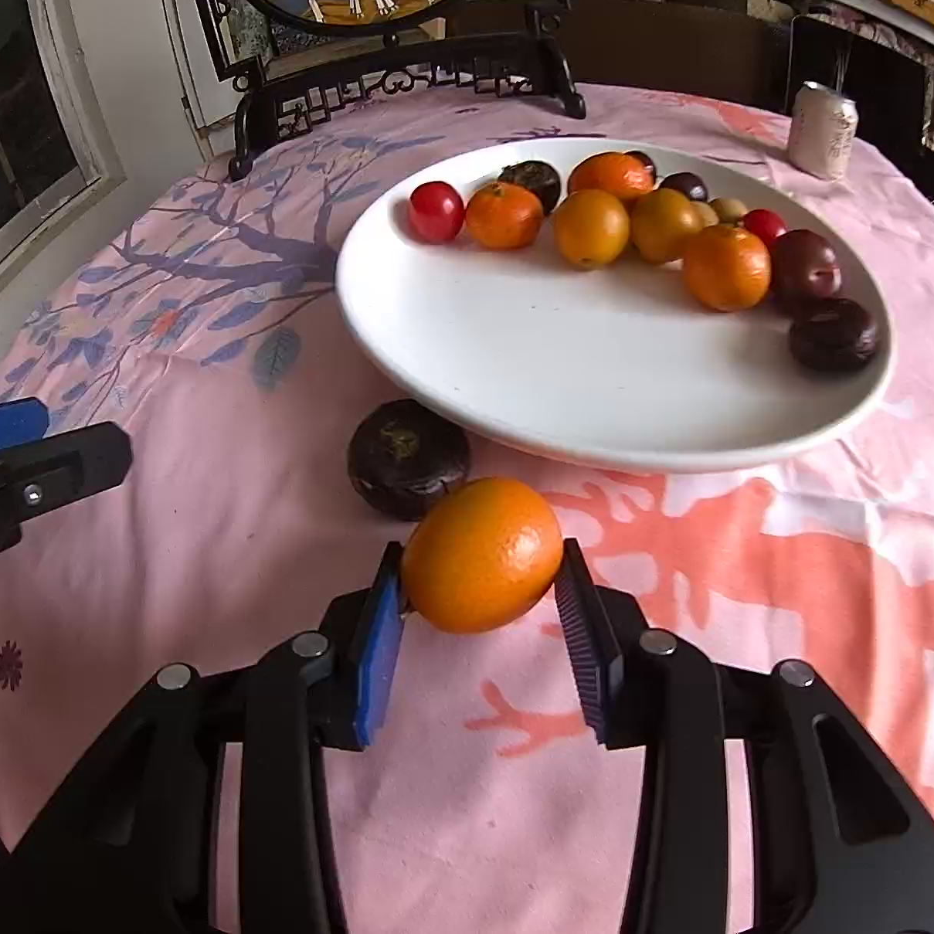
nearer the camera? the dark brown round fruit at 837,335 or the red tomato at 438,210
The dark brown round fruit.

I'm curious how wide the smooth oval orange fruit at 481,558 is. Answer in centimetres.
3.9 centimeters.

